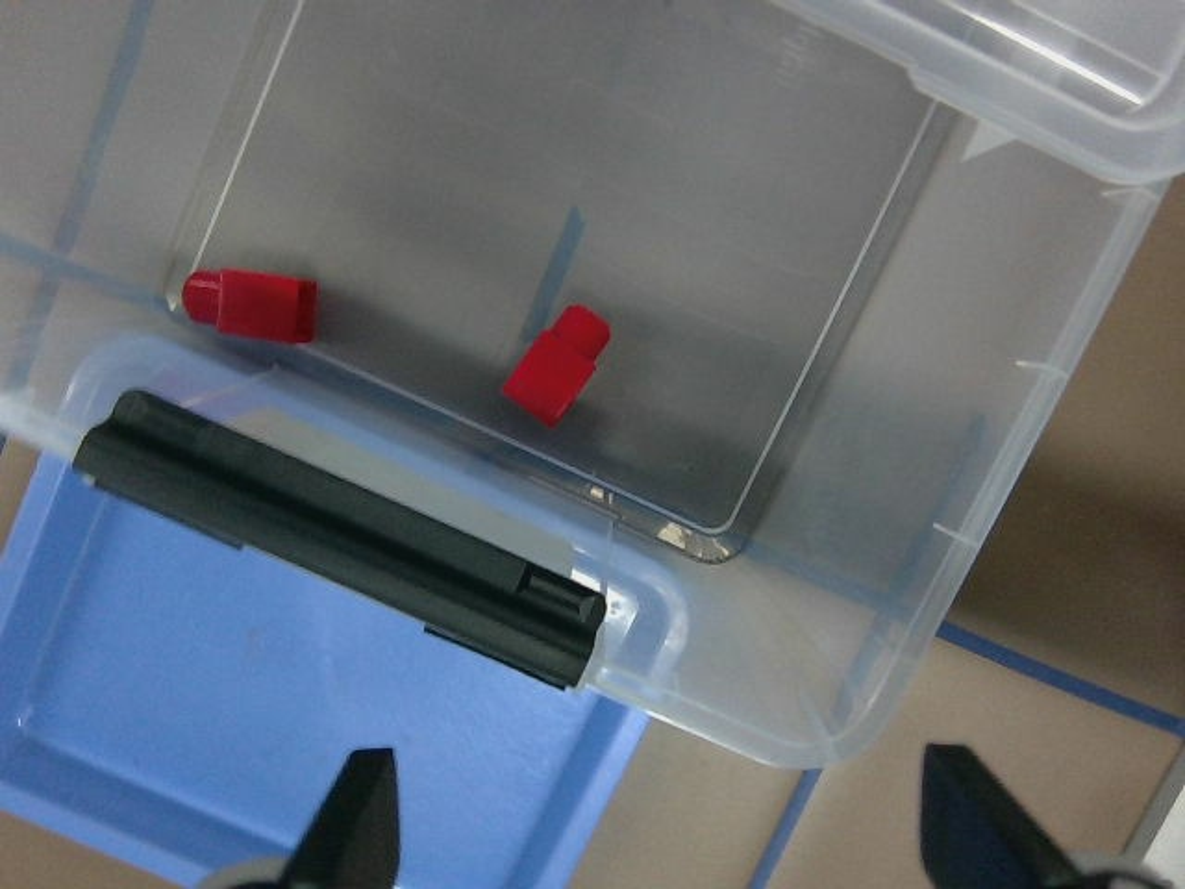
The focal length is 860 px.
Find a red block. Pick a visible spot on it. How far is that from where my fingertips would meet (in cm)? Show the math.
Where the fingertips would meet: at (663, 755), depth ≈ 16.0 cm
Red block: at (245, 304), depth ≈ 40.4 cm
Forward = object depth - fingertip depth = 40.4 - 16.0 = 24.4 cm
Right of the fingertips ≈ -17.9 cm
Down from the fingertips ≈ -12.4 cm
Straight-line distance = √(forward² + right² + down²) = √(24.4² + (-17.9)² + (-12.4)²) = 32.7 cm
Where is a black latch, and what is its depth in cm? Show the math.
Location: (158, 454)
Edges: (96, 427), (593, 645)
Span in pixels = √((593 - 96)² + (645 - 427)²) = 543 px
Actual span ≈ 17.8 cm
Depth = focal length · actual span / span in pixels = 860 · 17.8 / 543 = 28.2 cm
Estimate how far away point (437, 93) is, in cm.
42.8
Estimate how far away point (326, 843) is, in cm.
11.4
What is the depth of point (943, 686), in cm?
47.9
